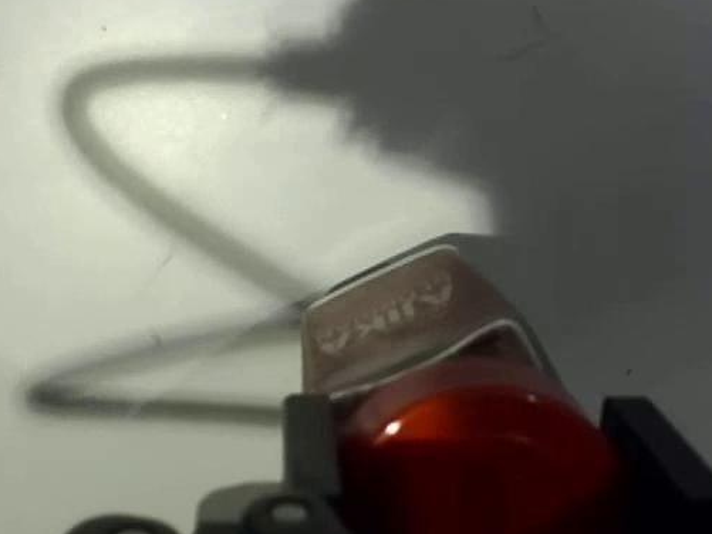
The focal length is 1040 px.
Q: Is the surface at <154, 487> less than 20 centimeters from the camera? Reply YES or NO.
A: NO.
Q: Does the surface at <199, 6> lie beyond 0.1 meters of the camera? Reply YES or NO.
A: YES.
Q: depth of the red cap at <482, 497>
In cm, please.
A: 15.3 centimeters.
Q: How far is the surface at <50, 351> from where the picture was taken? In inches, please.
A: 10.9 inches.
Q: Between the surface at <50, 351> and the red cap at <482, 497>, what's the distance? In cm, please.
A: 16.0 centimeters.
